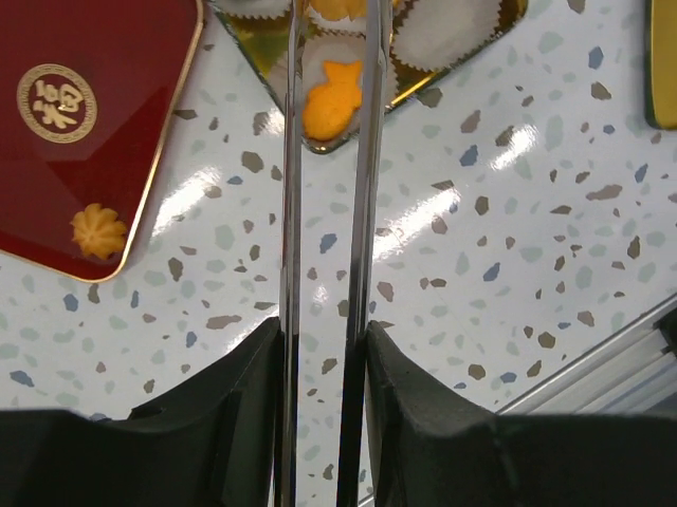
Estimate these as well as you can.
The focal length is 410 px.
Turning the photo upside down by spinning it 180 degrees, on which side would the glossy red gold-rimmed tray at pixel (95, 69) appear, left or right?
Right
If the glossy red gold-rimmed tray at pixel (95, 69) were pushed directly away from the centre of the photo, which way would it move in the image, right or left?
Left
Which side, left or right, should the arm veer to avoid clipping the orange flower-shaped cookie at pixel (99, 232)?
Right
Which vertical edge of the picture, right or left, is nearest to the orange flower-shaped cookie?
Left
